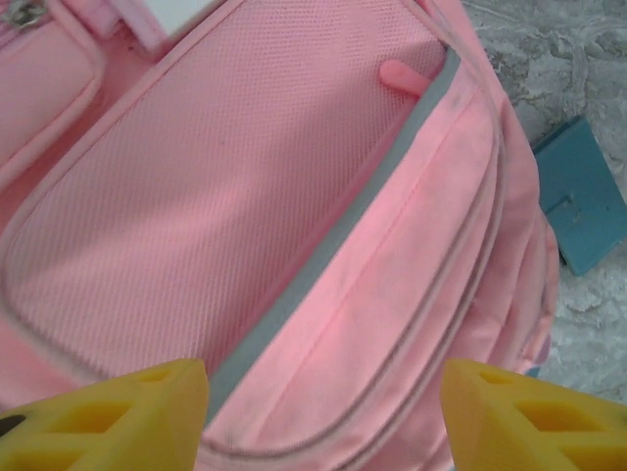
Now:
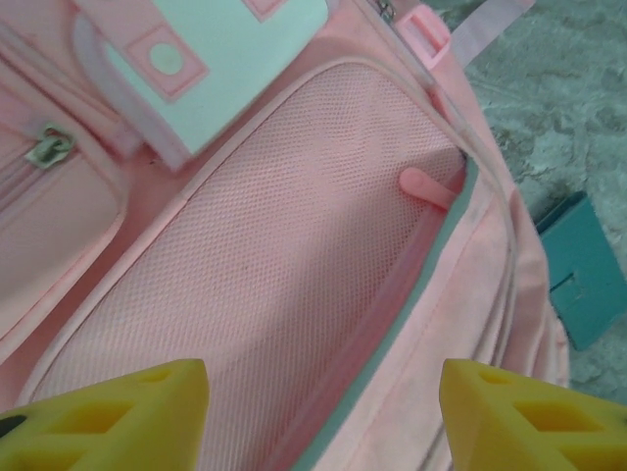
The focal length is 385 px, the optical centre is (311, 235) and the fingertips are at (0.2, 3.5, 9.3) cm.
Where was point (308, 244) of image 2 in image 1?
[286, 127]
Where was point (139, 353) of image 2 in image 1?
[118, 215]
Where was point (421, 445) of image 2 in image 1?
[402, 318]
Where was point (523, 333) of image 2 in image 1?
[511, 235]
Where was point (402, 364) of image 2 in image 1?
[381, 237]
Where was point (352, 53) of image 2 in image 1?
out of view
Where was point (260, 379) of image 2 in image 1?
[236, 248]
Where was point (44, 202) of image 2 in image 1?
[19, 59]
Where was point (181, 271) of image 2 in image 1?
[158, 139]
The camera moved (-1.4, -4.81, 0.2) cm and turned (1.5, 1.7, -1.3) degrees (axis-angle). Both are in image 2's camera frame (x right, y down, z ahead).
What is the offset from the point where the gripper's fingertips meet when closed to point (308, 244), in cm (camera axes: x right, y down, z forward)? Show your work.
Match in image 1: (286, 127)
Lens distortion: small
Corrected for the turn = (286, 127) rotated by (-1.5, -1.7, 1.3) degrees = (277, 137)
Shift in y = 137 - 244 = -107 px
Pixels from centre = 137 - 235 = -98 px
Depth = (focal length * move down - pixels from centre * move ahead) / shift = (385 * (-4.81) - (-98) * 0.2) / (-107) = (-1851.85 - (-19.6)) / (-107) = -1832.25 / (-107) = 17.1 cm
Right of the camera = (x - centre x) * depth / focal length = (308 - 311) * 17.1 / 385 = -0.1 cm
Down from the camera = (y - centre y) * depth / focal length = (244 - 235) * 17.1 / 385 = 0.4 cm
From the fingertips = (right, down, depth) - fingertips = (-0.1, 0.4, 17.1) - (0.2, 3.5, 9.3) = (-0.3, -3.1, 7.8) cm
Is that point where the fingertips would close? no
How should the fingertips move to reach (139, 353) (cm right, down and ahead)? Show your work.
Match in image 1: (118, 215)
Lens distortion: small
Corrected for the turn = (118, 215) rotated by (-1.5, -1.7, 1.3) degrees = (104, 220)
Shift in y = 220 - 353 = -133 px
Pixels from centre = 220 - 235 = -15 px
Depth = (focal length * move down - pixels from centre * move ahead) / shift = (385 * (-4.81) - (-15) * 0.2) / (-133) = (-1851.85 - (-3)) / (-133) = -1848.85 / (-133) = 13.9 cm
Right of the camera = (x - centre x) * depth / focal length = (139 - 311) * 13.9 / 385 = -6.2 cm
Down from the camera = (y - centre y) * depth / focal length = (353 - 235) * 13.9 / 385 = 4.3 cm
From the fingertips = (right, down, depth) - fingertips = (-6.2, 4.3, 13.9) - (0.2, 3.5, 9.3) = (-6.4, 0.8, 4.6) cm
Is that point where the fingertips would close? no
